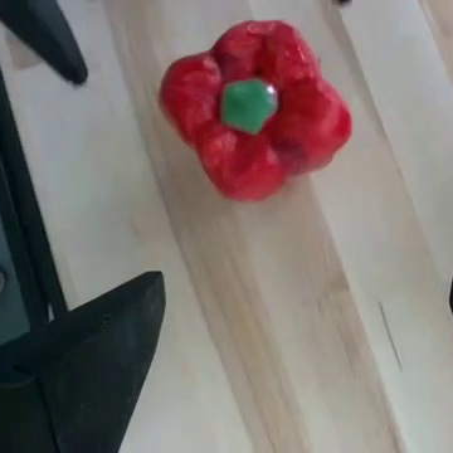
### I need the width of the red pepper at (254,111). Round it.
0.06 m

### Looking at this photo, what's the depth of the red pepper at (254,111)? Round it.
0.15 m

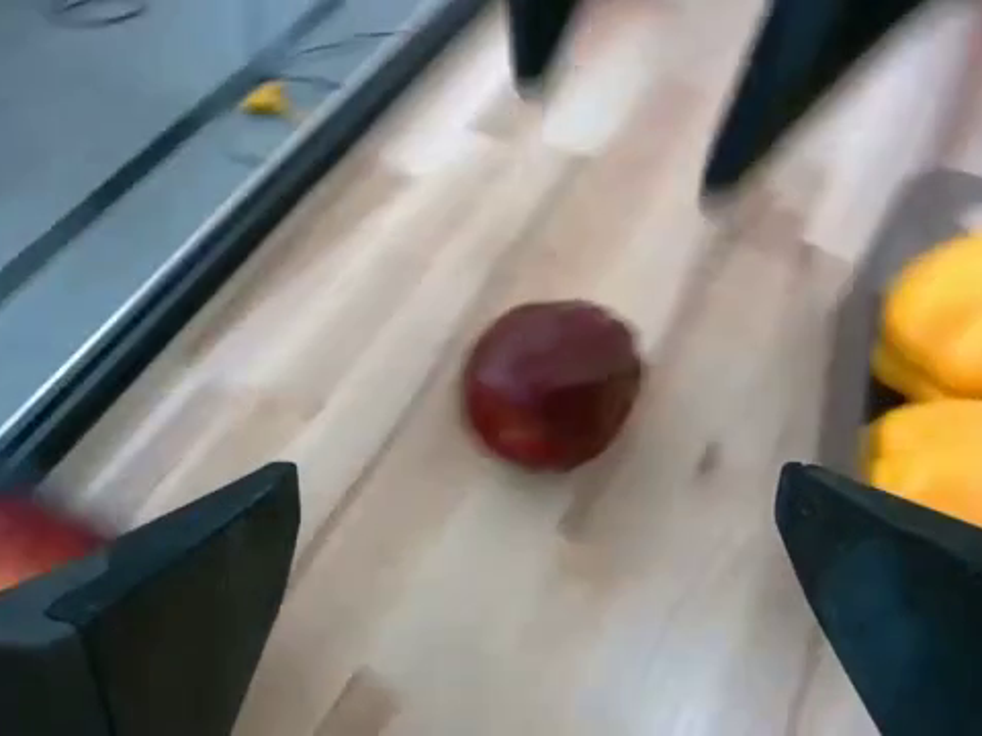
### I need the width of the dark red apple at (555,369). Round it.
0.07 m

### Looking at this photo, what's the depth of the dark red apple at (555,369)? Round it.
0.28 m

